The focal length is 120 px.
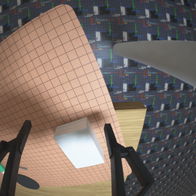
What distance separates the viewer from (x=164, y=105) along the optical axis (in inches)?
42.28

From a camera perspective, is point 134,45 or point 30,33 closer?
point 30,33

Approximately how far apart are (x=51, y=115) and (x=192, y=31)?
132.0 cm

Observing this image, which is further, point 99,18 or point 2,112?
point 99,18

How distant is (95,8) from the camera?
2.396 ft

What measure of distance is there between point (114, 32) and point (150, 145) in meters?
1.20

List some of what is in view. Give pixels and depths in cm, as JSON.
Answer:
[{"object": "coaster", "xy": [27, 182], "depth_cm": 25.6}, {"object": "block", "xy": [79, 143], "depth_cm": 16.3}]

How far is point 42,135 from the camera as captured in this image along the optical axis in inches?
7.39

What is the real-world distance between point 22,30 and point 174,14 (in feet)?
3.83

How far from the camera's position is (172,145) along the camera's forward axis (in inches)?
52.19

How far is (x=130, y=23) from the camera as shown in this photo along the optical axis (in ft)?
2.58

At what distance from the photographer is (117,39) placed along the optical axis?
833 millimetres

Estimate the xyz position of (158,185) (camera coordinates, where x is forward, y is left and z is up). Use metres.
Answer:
(1.796, -1.241, -1.646)

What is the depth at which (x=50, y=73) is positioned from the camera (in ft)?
0.49

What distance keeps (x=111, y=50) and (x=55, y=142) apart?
810 millimetres

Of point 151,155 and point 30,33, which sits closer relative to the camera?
point 30,33

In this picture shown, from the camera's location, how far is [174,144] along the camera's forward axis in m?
1.32

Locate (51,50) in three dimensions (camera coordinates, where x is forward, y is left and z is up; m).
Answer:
(0.137, 0.055, 0.059)
